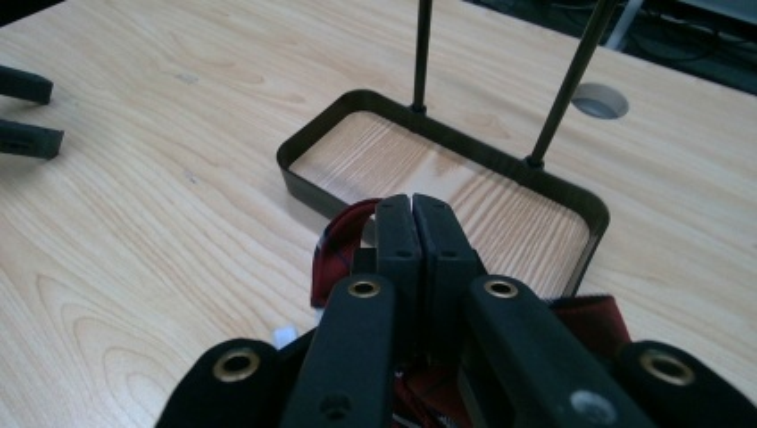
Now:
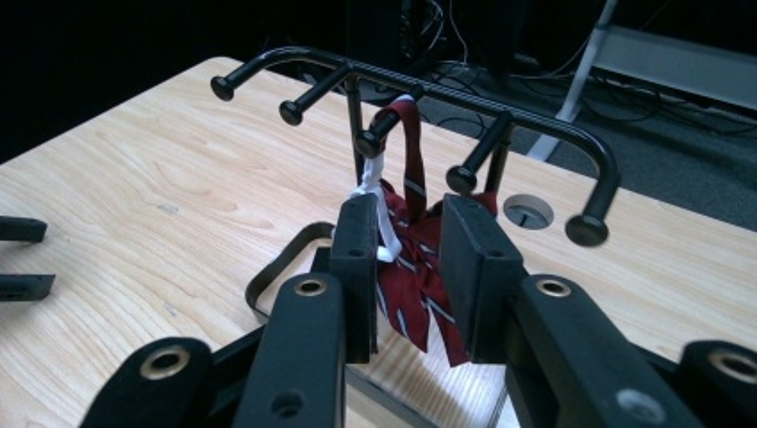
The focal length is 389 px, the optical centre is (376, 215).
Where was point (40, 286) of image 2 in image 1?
[46, 140]
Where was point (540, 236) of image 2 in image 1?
[612, 126]
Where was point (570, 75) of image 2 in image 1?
[619, 6]
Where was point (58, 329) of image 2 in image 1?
[68, 189]
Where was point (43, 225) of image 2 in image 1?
[49, 83]
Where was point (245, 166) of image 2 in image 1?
[272, 40]
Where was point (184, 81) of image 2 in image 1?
out of view
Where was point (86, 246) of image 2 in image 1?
[97, 111]
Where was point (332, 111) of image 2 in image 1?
out of view
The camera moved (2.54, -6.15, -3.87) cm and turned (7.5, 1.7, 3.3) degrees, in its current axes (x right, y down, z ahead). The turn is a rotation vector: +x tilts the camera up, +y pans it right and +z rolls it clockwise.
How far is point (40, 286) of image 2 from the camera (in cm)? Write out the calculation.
In image 1: (46, 140)
Lens distortion: small
Without the rotation = (46, 140) rotated by (-7.5, -1.7, -3.3) degrees = (28, 210)
Parallax in y = 210 - 286 = -76 px
Pixels from centre = 210 - 215 = -5 px
Depth = (focal length * move down - pixels from centre * move ahead) / parallax = (389 * (-6.15) - (-5) * (-3.87)) / (-76) = (-2392.35 - 19.35) / (-76) = -2411.7 / (-76) = 31.7 cm
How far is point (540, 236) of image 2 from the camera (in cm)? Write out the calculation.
In image 1: (612, 126)
Lens distortion: small
Without the rotation = (612, 126) rotated by (-7.5, -1.7, -3.3) degrees = (588, 167)
Parallax in y = 167 - 236 = -69 px
Pixels from centre = 167 - 215 = -48 px
Depth = (focal length * move down - pixels from centre * move ahead) / parallax = (389 * (-6.15) - (-48) * (-3.87)) / (-69) = (-2392.35 - 185.76) / (-69) = -2578.11 / (-69) = 37.4 cm
